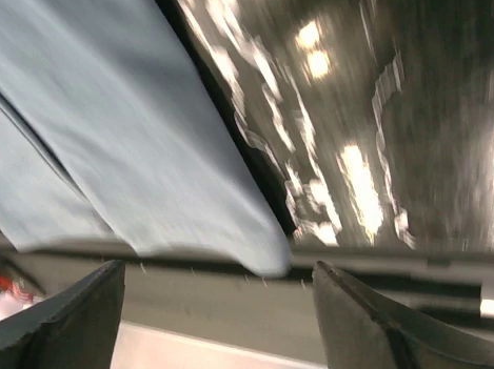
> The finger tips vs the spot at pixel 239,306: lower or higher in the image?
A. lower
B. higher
B
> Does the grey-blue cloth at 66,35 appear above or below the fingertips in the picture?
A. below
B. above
B
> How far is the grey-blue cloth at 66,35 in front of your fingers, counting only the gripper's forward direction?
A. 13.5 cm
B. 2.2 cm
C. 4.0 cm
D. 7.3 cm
D
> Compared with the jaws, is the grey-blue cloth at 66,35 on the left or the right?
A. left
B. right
A
